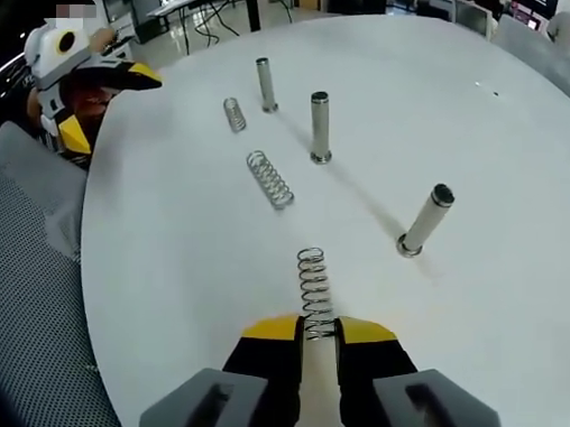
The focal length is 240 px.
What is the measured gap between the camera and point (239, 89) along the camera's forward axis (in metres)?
0.302

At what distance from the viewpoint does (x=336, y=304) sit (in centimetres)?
12.5

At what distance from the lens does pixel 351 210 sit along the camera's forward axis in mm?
162

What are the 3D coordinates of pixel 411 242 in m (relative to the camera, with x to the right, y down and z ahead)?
(0.075, 0.017, 0.128)

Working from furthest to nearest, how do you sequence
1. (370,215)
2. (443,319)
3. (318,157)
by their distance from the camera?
(318,157)
(370,215)
(443,319)

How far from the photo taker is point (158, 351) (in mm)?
117

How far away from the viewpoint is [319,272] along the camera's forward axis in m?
0.138

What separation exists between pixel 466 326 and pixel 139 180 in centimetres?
30.3

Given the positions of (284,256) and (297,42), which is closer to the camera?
(284,256)

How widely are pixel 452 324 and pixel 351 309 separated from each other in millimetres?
65

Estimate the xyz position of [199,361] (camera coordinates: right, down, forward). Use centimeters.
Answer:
(-5.3, 8.5, 11.3)

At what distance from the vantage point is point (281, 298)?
0.432 ft

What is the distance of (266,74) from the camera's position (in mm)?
210

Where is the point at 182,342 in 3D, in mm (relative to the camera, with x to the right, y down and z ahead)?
(-65, 77, 120)

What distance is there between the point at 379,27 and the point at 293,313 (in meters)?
0.694

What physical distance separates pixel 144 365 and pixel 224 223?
0.118 meters

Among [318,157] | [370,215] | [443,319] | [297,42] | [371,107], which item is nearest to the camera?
[443,319]

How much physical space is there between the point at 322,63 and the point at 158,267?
0.372 metres

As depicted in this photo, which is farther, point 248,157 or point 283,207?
point 248,157

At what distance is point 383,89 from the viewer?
0.274 meters

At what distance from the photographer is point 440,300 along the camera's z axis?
115 millimetres

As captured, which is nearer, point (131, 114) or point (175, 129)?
point (175, 129)

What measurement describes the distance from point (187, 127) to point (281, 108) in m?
0.114
